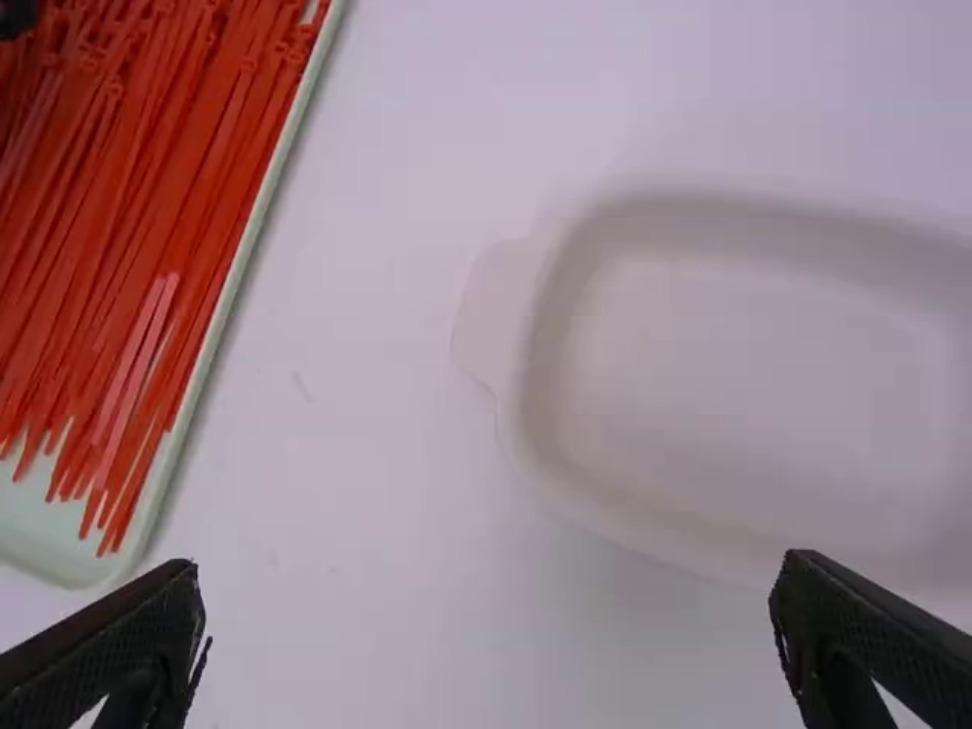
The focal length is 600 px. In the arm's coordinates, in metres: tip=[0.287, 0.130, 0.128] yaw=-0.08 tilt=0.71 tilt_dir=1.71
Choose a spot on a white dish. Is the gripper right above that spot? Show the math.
White dish: pixel (729, 395)
Where the gripper would land: (568, 544)
Error right in the image ≈ 0.070 m
Error up in the image ≈ 0.059 m
Image right, in the arm's axes = (cos(yaw), sin(yaw)) = (cos(-0.08), sin(-0.08)) = (0.997, -0.080)
Image up, in the arm's axes = (-sin(yaw), cos(yaw)) = (0.080, 0.997)
Move = error right * image right + error up * image up = 0.070 * (0.997, -0.080) + 0.059 * (0.080, 0.997) = (0.075, 0.053) m
New position = tip + move = (0.287, 0.130) + (0.075, 0.053) = (0.362, 0.183) m
Length of the move = sqrt(0.075^2 + 0.053^2) = 0.092 m
Lined up (within 0.02 m)? 0.092 >= 0.02, so no
